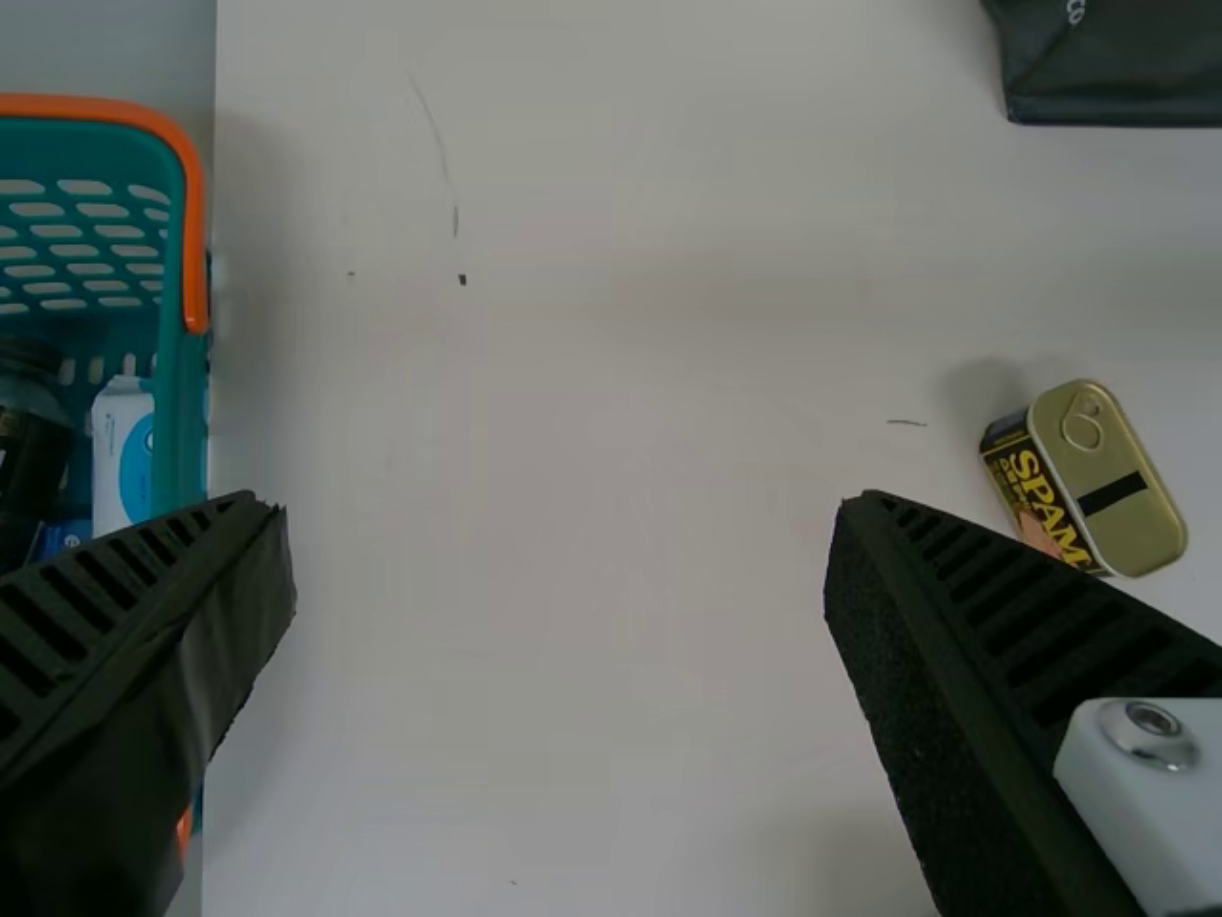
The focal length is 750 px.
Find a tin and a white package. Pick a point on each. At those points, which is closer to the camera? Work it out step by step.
Tin: pixel (1108, 478), depth ≈ 36.8 cm
White package: pixel (123, 455), depth ≈ 44.0 cm
Comparison: 36.8 < 44.0
Answer: tin
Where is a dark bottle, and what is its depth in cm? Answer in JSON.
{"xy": [27, 449], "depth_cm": 43.0}
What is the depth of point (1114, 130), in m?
0.490
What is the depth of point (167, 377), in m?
0.312
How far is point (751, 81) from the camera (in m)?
0.462
